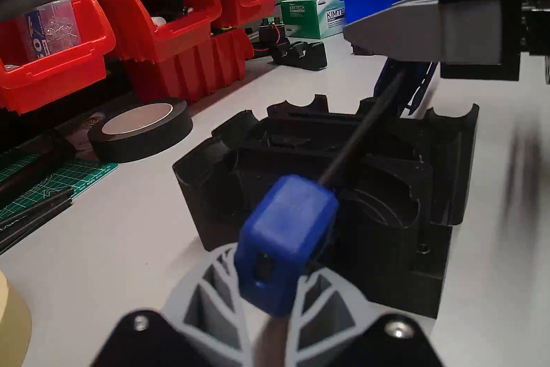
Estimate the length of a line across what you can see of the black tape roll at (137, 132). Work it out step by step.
Real size ≈ 10.3 cm
Edges: (92, 147), (189, 115)
Apparent size = √((189 - 92)² + (147 - 115)²) = 102 px
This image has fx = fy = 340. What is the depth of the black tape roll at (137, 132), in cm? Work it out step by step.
Distance from the camera = focal length · real size / apparent size = 340 · 10.3 / 102 = 34.3 cm
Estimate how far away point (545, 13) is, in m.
0.10
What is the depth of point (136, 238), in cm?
22.3
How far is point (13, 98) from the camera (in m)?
0.24
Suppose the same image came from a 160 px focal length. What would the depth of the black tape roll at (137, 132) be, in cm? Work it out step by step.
Distance from the camera = focal length · real size / apparent size = 160 · 10.3 / 102 = 16.2 cm
